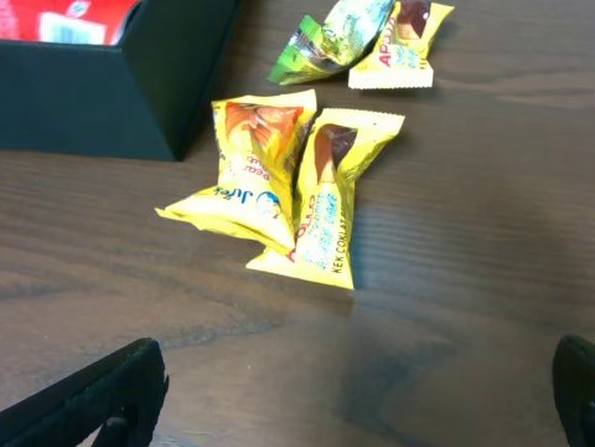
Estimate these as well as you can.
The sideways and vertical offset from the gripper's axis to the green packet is 2 cm to the left and 7 cm up.
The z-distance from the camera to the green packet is 26 cm.
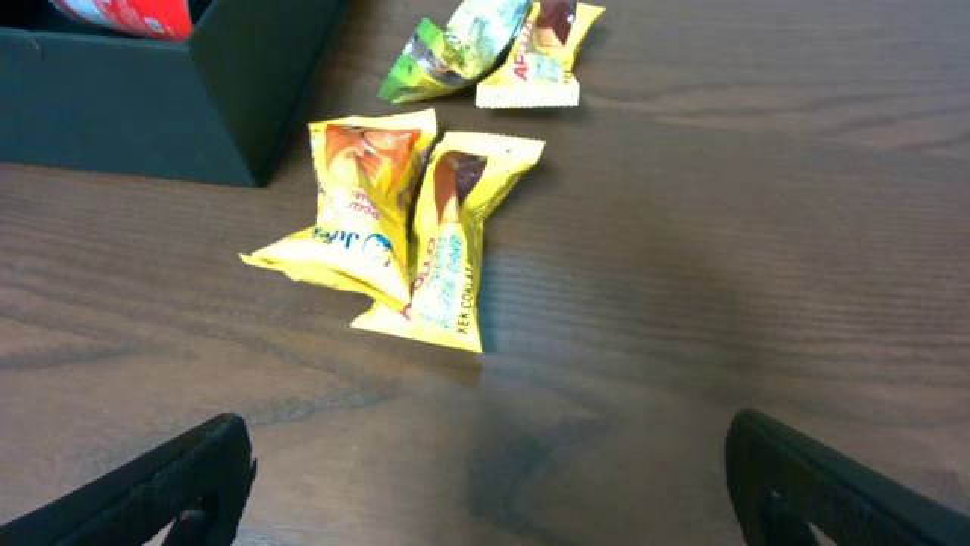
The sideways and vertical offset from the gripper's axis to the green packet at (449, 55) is 2 cm to the left and 7 cm up.
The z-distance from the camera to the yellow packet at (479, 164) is 22 cm.
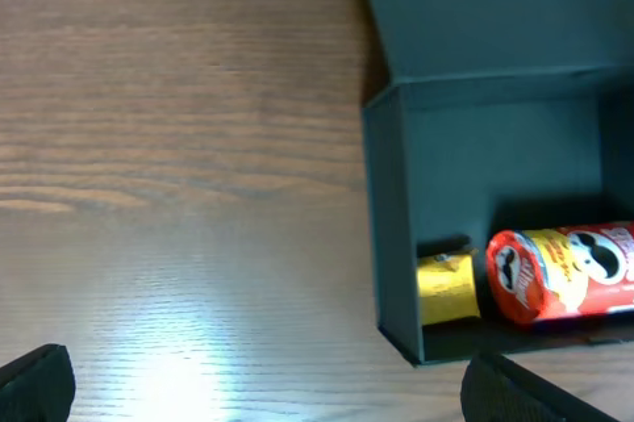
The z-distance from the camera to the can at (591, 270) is 28 cm.
